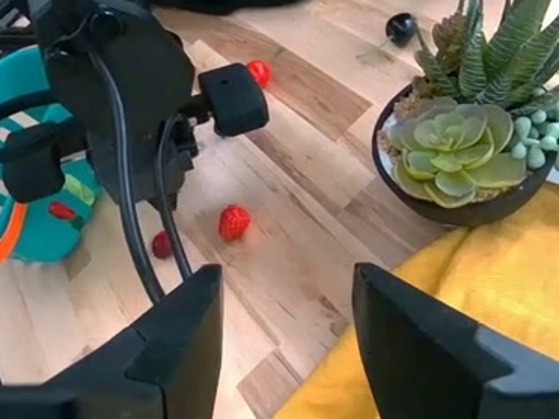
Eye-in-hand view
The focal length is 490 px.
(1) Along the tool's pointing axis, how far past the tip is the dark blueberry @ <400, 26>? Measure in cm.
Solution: 32 centimetres
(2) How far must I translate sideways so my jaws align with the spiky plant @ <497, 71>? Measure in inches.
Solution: 5 inches right
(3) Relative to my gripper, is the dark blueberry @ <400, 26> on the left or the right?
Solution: right
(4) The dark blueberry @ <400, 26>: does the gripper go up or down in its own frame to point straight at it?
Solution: up
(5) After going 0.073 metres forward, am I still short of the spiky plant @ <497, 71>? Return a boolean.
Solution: true
